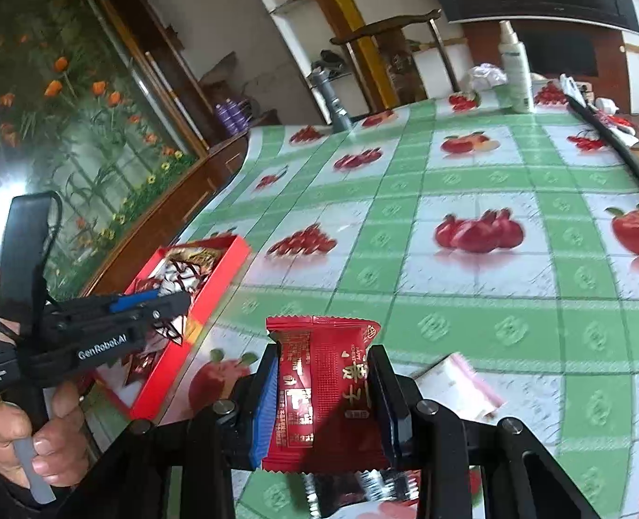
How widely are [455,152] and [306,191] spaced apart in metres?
0.234

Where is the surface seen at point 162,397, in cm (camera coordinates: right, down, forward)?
(-17.0, 14.5, 25.2)

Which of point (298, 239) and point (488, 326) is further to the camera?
point (298, 239)

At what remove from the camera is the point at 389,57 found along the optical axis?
915mm

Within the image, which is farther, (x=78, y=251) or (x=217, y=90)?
(x=217, y=90)

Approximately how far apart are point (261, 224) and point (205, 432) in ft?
1.277

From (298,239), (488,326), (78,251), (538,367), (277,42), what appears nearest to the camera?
(538,367)

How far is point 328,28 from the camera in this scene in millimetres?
1171

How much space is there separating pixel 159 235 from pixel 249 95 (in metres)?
1.125

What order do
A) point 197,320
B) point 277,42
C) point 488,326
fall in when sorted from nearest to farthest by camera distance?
point 488,326 → point 197,320 → point 277,42

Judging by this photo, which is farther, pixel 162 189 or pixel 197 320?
pixel 162 189

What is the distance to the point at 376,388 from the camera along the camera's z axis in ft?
0.286

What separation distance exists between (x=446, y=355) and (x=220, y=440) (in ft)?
0.529

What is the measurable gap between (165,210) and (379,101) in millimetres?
1213

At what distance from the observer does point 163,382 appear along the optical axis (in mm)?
256

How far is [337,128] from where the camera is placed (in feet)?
2.054

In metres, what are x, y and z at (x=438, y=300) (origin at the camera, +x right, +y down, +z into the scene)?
(0.092, 0.031, 0.209)

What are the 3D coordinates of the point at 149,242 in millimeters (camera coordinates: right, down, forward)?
(-753, -87, 1128)

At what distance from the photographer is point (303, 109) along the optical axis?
1629mm

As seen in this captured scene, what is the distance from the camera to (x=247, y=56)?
57.57 inches

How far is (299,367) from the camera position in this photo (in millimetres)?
102

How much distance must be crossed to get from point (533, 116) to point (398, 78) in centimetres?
75.7

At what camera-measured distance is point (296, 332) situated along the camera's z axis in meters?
0.111
